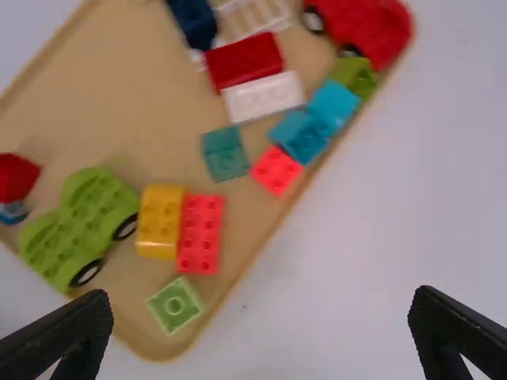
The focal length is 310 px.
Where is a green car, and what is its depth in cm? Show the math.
Location: (79, 229)
Edge pixels: (40, 273), (121, 181)
Apparent span = √((121 - 40)² + (273 - 181)²) = 123 px
Actual span ≈ 9.3 cm
Distance from the camera = focal length × actual span / apparent span = 310 × 9.3 / 123 = 23.4 cm
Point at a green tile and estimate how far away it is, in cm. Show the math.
Location: (176, 305)
Edge pixels: (156, 318), (195, 293)
Apparent span = √((195 - 156)² + (318 - 293)²) = 46 px
Actual span ≈ 3.5 cm
Distance from the camera = focal length × actual span / apparent span = 310 × 3.5 / 46 = 23.6 cm
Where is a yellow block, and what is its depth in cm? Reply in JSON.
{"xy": [161, 222], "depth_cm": 24.6}
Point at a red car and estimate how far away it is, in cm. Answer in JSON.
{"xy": [360, 27], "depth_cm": 26.0}
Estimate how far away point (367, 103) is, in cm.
26.7
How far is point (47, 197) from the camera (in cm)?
27.1
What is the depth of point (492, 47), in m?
0.28
